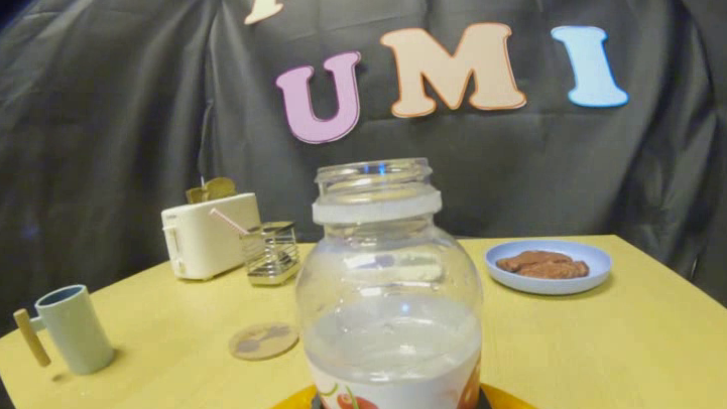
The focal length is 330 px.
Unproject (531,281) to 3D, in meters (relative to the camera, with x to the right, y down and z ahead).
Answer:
(0.200, 0.100, 0.346)

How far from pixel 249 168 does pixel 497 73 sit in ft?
2.854

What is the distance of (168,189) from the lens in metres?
1.110

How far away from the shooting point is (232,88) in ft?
3.764

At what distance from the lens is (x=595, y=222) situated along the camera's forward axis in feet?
2.112

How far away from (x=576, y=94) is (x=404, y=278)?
0.816 m

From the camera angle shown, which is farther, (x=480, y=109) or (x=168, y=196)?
(x=168, y=196)

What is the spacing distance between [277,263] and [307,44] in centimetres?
85.0

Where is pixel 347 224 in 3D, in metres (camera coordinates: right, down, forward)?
(-0.005, 0.006, 0.096)

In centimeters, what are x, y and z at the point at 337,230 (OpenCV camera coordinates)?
(-0.8, 0.9, 9.9)

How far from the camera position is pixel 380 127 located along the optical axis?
0.888 metres

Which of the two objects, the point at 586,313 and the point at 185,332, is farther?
the point at 185,332

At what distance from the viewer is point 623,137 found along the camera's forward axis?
0.584 metres

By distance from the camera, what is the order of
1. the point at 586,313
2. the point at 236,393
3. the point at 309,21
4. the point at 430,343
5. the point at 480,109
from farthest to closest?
the point at 309,21
the point at 480,109
the point at 586,313
the point at 236,393
the point at 430,343

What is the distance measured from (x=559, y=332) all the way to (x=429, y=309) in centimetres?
26.0

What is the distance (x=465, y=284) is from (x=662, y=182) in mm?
796

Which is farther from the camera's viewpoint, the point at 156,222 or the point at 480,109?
the point at 156,222

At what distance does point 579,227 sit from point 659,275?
36.4 centimetres

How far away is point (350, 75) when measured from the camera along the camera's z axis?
906 mm

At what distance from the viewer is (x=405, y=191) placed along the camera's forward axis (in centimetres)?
9.6

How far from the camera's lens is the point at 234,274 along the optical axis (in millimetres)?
597

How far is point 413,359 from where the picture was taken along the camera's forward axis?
0.273ft

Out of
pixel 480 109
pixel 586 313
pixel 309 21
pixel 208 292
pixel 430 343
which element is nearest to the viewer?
pixel 430 343
